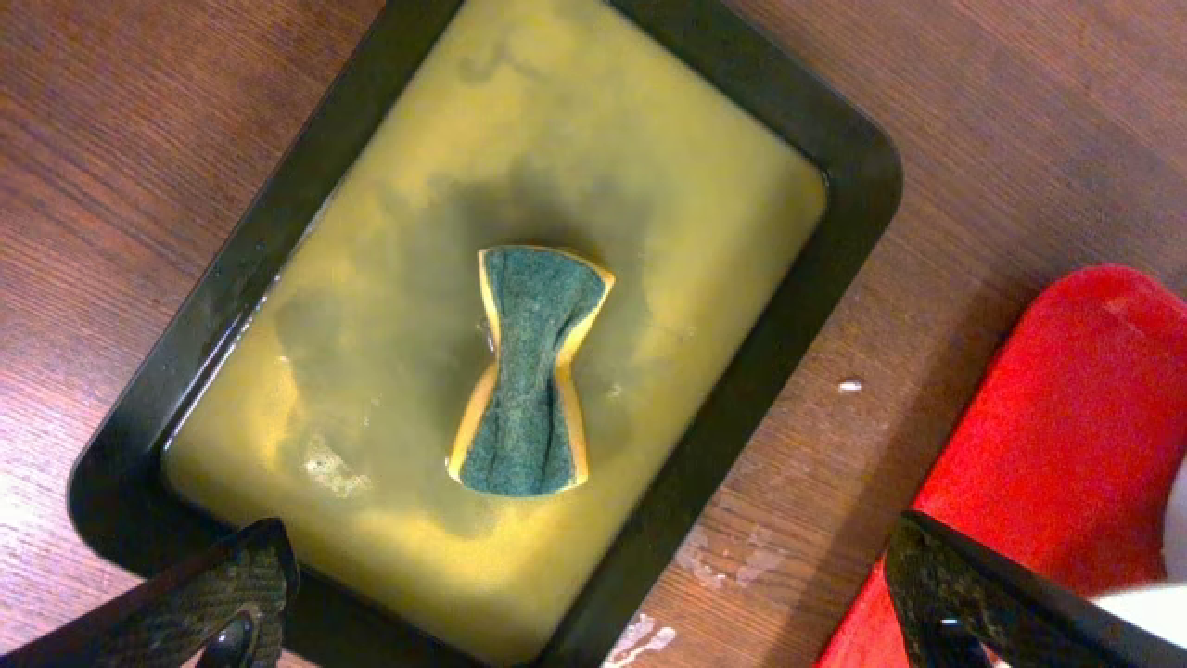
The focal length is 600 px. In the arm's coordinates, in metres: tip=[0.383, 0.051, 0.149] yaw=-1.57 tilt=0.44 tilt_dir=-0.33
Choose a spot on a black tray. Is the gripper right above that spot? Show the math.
Black tray: pixel (138, 526)
Going straight down, the gripper lands at: (539, 412)
Error right in the picture ≈ -0.138 m
Error up in the picture ≈ -0.038 m
Picture right, in the arm's axes = (cos(yaw), sin(yaw)) = (cos(-1.57), sin(-1.57)) = (0.001, -1.000)
Picture up, in the arm's axes = (-sin(yaw), cos(yaw)) = (1.000, 0.001)
Move = error right × picture right + error up × picture up = -0.138 × (0.001, -1.000) + (-0.038) × (1.000, 0.001) = (-0.038, 0.138) m
Goal = tip + move = (0.383, 0.051) + (-0.038, 0.138) = (0.345, 0.189) m
Length of the move = √((-0.038)² + 0.138²) = 0.143 m
Lined up (within 0.02 m)? 0.143 ≥ 0.02, so no
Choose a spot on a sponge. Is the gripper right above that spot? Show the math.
Sponge: pixel (516, 457)
Going straight down, the gripper lands at: (539, 412)
Error right in the picture ≈ -0.008 m
Error up in the picture ≈ -0.016 m
Picture right, in the arm's axes = (cos(yaw), sin(yaw)) = (cos(-1.57), sin(-1.57)) = (0.001, -1.000)
Picture up, in the arm's axes = (-sin(yaw), cos(yaw)) = (1.000, 0.001)
Move = error right × picture right + error up × picture up = -0.008 × (0.001, -1.000) + (-0.016) × (1.000, 0.001) = (-0.016, 0.008) m
Goal = tip + move = (0.383, 0.051) + (-0.016, 0.008) = (0.367, 0.059) m
Length of the move = √((-0.016)² + 0.008²) = 0.018 m
Lined up (within 0.02 m)? 0.018 < 0.02, so yes
